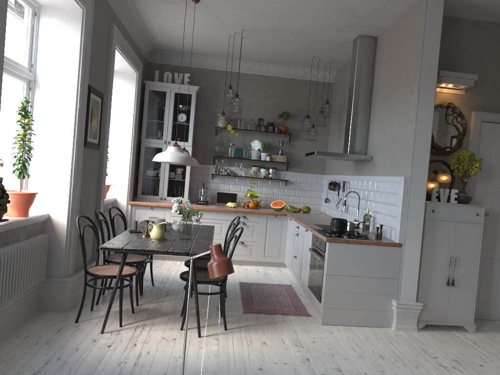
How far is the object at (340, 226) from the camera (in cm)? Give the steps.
Edges: (330, 225), (347, 225)
True size ≈ 17.7 cm
Size in pixels = 347 - 330 = 17 px
Focal length ≈ 430 px
Depth = focal length * true size / size in pixels = 430 * 17.7 / 17 = 447.7 cm
